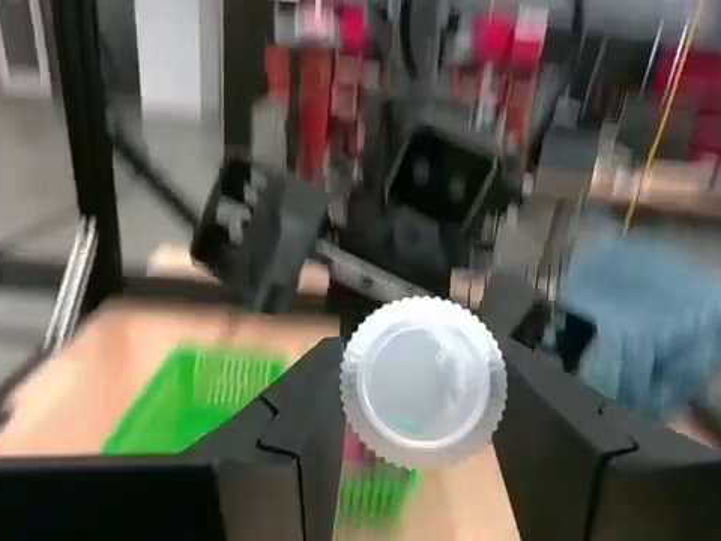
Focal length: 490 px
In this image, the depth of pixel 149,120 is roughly four hundred thirty-two centimetres.
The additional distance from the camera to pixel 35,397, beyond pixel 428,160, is twenty-four centimetres.
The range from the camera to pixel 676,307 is forty-nine centimetres.
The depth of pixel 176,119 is four hundred twenty-nine centimetres.
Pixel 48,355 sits fifty-two centimetres from the camera.
